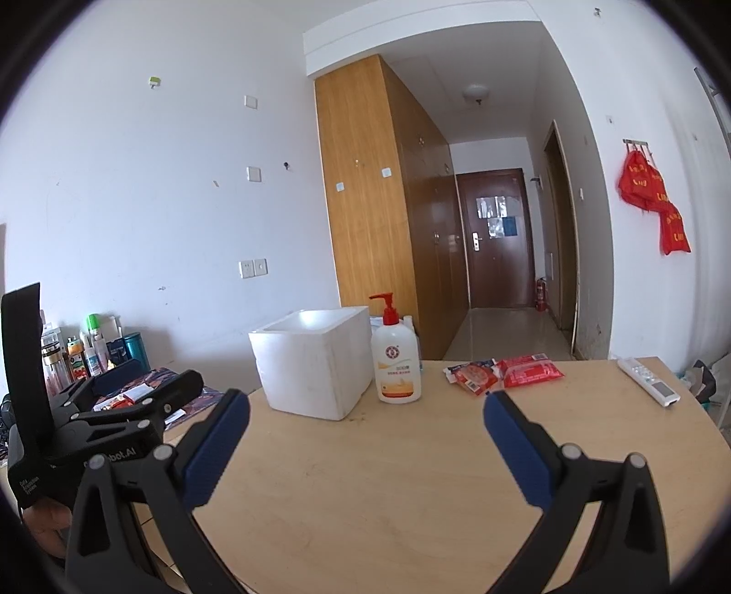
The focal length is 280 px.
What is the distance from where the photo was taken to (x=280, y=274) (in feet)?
4.988

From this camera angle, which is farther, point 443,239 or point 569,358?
point 443,239

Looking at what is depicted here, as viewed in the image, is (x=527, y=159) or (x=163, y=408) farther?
(x=527, y=159)

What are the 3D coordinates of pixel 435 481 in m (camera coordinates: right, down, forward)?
(0.082, 0.202, 0.282)

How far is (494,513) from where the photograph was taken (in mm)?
212

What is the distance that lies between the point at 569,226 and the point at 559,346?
1216 mm

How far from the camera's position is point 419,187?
6.404 feet

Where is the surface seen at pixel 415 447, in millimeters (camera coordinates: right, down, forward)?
(68, 189, 355)

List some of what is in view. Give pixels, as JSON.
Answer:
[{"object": "remote", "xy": [648, 382]}]

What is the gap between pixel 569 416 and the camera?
0.324 m

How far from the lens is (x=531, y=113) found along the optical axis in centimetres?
219.8

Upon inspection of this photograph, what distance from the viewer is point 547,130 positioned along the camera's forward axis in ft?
6.014

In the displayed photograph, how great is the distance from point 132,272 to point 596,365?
1438 mm

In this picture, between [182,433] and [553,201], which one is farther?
[553,201]

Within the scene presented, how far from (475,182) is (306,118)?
2.776m

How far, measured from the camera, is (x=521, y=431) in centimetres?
7.8

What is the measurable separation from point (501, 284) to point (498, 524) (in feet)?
13.142

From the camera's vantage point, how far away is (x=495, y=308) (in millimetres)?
3804
